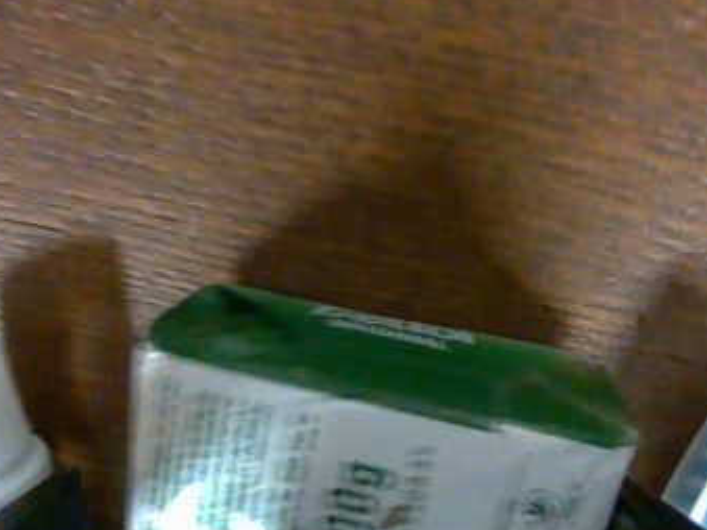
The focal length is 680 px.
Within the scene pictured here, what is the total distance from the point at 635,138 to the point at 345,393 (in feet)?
0.164

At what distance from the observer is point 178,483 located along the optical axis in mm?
74

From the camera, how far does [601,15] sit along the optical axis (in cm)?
8.4

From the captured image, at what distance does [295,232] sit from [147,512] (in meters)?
0.041

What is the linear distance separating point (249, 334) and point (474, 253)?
0.034 meters

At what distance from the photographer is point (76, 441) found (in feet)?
0.352

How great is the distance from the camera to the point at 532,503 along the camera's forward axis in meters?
0.072

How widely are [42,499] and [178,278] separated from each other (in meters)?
0.034

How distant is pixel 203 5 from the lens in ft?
0.291

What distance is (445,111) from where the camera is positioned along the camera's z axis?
89 mm

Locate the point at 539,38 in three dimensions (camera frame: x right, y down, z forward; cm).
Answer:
(2.3, -2.8, 8.5)

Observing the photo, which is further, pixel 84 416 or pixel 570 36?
pixel 84 416

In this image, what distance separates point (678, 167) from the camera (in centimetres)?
8.8

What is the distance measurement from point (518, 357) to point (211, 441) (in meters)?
0.038

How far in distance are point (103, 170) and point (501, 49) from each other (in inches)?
2.25

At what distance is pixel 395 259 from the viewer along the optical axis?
9.4 cm

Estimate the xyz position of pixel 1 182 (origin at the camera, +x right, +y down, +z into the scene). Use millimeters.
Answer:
(-52, -12, 98)

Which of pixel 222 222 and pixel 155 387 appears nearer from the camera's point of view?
pixel 155 387

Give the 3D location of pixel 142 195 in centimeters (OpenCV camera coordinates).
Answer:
(-3.0, -1.0, 9.6)

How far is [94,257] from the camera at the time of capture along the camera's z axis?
0.099 m
